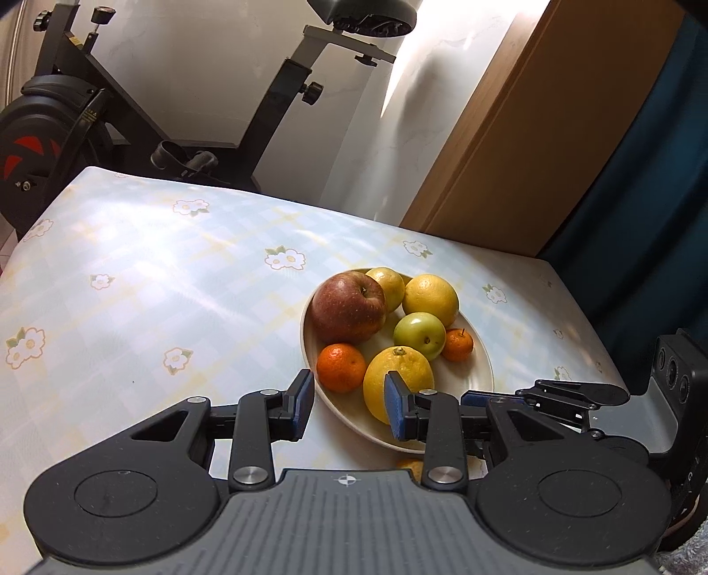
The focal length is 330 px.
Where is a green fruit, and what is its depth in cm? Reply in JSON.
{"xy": [419, 330], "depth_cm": 27.9}
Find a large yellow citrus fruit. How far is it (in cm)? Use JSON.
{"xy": [429, 292], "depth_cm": 31.2}
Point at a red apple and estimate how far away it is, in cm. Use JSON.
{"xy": [350, 310], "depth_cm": 25.2}
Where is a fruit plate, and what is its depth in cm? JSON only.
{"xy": [473, 374], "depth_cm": 31.8}
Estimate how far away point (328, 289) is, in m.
0.26
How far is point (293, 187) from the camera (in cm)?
106.9
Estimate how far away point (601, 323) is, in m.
0.57
